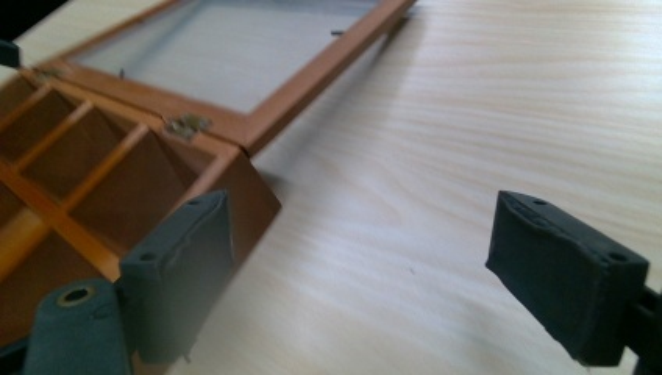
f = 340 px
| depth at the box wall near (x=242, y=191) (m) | 0.16 |
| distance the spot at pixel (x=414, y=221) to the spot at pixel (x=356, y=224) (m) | 0.03 |
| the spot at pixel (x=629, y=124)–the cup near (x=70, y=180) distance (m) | not found |
